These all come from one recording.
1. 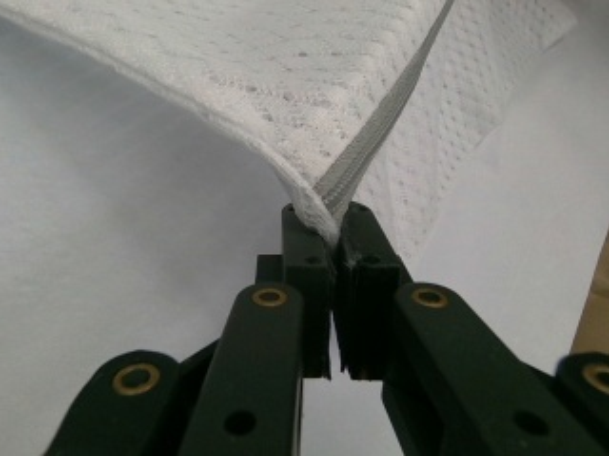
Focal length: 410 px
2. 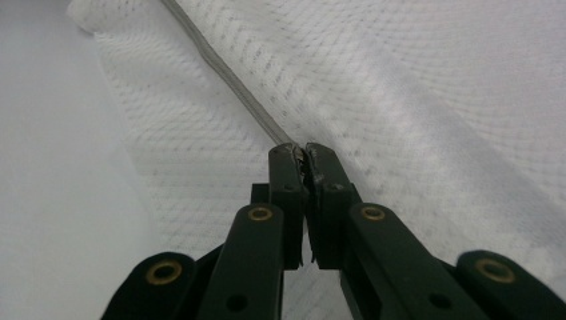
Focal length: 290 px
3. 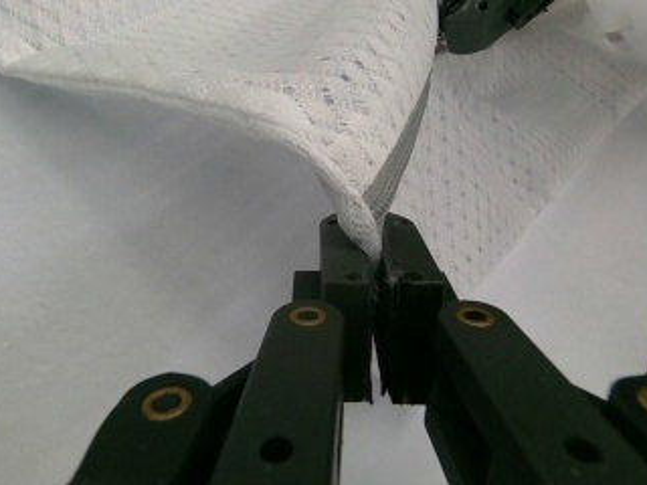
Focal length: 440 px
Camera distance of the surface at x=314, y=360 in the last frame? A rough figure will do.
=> The surface at x=314, y=360 in the last frame sits about 62 millimeters away.
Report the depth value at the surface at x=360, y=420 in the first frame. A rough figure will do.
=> That's 131 millimeters.
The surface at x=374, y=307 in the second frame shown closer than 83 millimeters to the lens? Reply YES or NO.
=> YES
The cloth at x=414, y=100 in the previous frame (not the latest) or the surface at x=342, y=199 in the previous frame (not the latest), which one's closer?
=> Closer: the surface at x=342, y=199 in the previous frame (not the latest)
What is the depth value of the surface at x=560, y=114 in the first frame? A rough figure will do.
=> The surface at x=560, y=114 in the first frame sits about 235 millimeters away.
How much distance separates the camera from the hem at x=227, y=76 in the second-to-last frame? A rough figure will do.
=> About 152 millimeters from the camera.
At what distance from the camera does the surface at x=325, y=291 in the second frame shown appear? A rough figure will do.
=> Roughly 99 millimeters from the viewpoint.
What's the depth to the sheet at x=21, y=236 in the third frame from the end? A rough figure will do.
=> The sheet at x=21, y=236 in the third frame from the end sits about 101 millimeters away.
